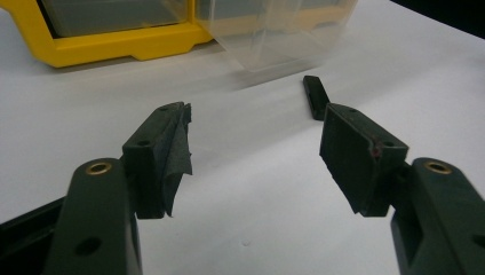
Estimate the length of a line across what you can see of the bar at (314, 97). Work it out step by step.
Real size ~ 1.8 cm
Endpoints: (308, 99), (326, 94)
Size in the image = sqrt((326 - 308)**2 + (99 - 94)**2) = 19 px
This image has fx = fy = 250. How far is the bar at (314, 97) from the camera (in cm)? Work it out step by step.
Distance from the camera = focal length * real size / size in the image = 250 * 1.8 / 19 = 23.7 cm
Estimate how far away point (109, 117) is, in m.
0.18
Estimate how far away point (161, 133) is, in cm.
8.3
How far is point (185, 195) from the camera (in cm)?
14.9
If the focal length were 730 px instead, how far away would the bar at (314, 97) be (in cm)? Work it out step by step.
Distance from the camera = focal length * real size / size in the image = 730 * 1.8 / 19 = 69.2 cm
